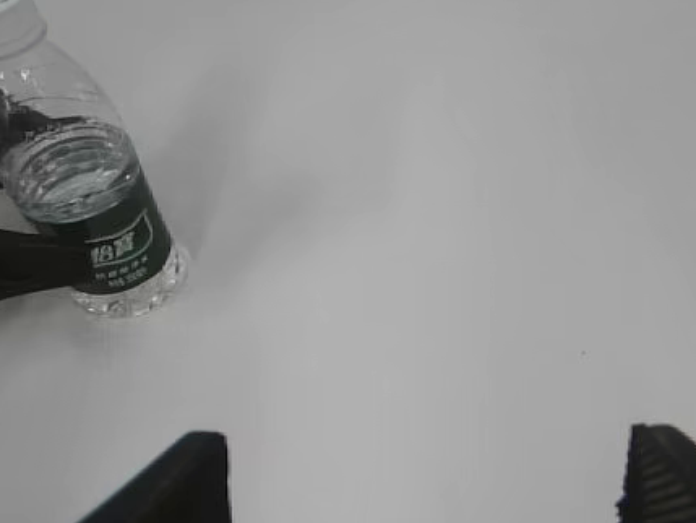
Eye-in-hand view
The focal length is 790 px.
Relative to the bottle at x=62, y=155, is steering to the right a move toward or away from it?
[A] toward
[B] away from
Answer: B
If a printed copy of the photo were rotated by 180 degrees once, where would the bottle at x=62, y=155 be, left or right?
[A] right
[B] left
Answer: A
